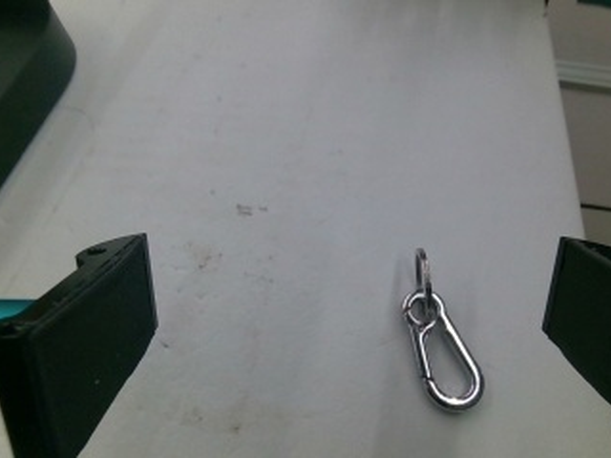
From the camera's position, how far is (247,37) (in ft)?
0.924

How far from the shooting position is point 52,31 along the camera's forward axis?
252mm

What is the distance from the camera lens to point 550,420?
156 millimetres

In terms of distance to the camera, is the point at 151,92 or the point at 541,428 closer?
the point at 541,428

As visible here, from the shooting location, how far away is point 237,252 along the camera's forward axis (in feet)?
0.652

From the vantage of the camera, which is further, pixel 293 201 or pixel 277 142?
pixel 277 142

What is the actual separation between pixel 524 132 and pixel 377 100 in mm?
84

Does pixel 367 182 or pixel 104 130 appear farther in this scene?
pixel 104 130

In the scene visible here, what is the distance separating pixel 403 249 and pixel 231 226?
3.32 inches

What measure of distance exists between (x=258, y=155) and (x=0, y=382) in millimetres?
185

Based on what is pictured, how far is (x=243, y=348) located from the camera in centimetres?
17.6

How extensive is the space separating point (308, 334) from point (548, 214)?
13.1cm

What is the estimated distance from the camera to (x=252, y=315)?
0.599 ft

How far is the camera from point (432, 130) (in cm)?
23.1

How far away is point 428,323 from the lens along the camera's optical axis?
6.88 inches

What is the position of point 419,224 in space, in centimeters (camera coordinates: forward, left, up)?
(20.2, -5.5, 0.2)

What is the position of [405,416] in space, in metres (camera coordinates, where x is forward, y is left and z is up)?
(0.159, -0.039, -0.073)

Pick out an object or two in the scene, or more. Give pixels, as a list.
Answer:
- small split ring (421, 266)
